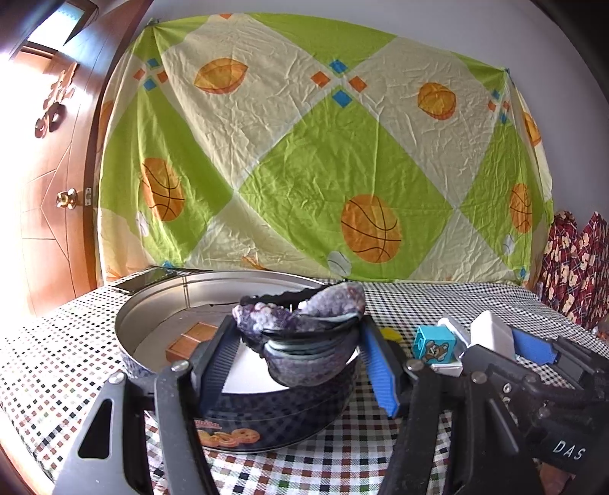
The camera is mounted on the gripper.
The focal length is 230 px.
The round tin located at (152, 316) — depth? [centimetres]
26.0
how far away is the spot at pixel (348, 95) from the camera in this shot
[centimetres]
43.4
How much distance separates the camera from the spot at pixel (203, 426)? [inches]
4.4
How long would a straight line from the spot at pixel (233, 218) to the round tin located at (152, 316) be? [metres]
0.319
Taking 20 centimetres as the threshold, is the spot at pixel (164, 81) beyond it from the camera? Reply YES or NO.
YES.
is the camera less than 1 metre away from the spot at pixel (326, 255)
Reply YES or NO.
YES.
